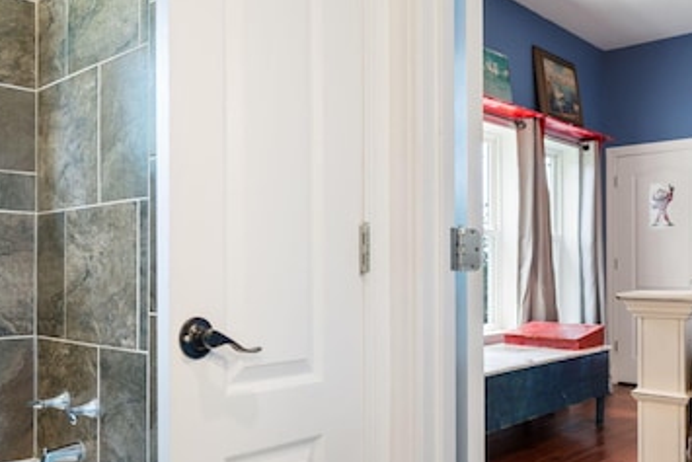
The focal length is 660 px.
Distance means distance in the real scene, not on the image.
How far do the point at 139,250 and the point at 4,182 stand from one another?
2.57ft

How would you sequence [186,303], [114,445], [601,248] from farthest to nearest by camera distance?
[601,248] → [114,445] → [186,303]

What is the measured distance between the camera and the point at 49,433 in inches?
91.2

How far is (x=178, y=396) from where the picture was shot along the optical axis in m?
0.99

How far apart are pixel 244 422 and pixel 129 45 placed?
1.43 meters

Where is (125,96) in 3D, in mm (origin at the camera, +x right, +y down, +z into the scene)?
(-702, -425, 2057)

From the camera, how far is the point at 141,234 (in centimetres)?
196

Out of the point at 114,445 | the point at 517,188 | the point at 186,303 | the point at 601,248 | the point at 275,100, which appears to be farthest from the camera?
the point at 601,248

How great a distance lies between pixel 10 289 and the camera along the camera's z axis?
233 cm

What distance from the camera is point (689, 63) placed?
19.4 feet

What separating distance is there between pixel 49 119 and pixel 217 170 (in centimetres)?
162

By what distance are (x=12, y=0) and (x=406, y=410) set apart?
7.01 ft

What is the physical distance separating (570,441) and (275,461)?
11.5 ft

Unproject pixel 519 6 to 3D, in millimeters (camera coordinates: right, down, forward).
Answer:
(1205, -1583, 5036)

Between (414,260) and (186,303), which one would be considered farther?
(414,260)

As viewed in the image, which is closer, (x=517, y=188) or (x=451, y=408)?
(x=451, y=408)

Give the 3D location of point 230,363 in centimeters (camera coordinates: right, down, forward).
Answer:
(-19, 22, 108)

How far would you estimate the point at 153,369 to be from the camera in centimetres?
189

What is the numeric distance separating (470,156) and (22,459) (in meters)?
2.00

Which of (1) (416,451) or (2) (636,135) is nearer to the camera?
(1) (416,451)

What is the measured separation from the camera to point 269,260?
3.80 ft

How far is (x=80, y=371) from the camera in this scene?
85.7 inches

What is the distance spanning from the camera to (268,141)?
3.87ft
